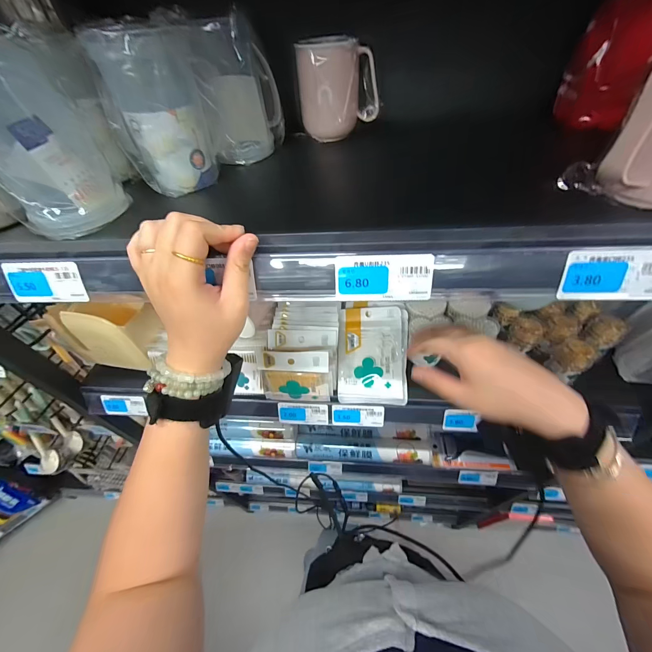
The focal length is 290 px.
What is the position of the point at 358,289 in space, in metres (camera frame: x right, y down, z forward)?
(0.028, -0.032, 0.246)

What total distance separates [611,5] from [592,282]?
32.9 cm

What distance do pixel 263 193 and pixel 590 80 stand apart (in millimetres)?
424

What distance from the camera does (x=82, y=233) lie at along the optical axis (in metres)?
0.286

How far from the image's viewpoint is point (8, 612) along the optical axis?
3.684 ft

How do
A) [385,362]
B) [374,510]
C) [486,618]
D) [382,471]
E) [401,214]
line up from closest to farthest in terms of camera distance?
[486,618] < [385,362] < [401,214] < [382,471] < [374,510]

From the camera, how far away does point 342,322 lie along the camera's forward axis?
0.463m

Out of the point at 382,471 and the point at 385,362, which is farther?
the point at 382,471

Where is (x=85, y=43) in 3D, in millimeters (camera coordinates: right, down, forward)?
(-207, -244, 247)

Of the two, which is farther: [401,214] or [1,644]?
[1,644]

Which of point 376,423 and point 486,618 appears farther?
point 376,423

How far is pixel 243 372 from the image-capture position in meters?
0.440

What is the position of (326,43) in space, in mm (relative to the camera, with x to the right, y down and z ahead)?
(1, -327, 330)

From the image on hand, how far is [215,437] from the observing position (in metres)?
0.649

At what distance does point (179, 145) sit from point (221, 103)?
86 mm

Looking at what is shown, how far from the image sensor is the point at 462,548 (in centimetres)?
105.7

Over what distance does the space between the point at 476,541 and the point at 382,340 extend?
3.494 ft

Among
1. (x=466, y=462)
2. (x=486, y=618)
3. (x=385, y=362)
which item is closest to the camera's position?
(x=486, y=618)

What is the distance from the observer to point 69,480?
1244mm

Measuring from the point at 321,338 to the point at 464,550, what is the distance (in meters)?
1.144

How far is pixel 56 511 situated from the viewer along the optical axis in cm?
124.5

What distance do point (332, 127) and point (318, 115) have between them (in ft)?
0.081

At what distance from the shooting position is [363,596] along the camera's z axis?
24.8 centimetres
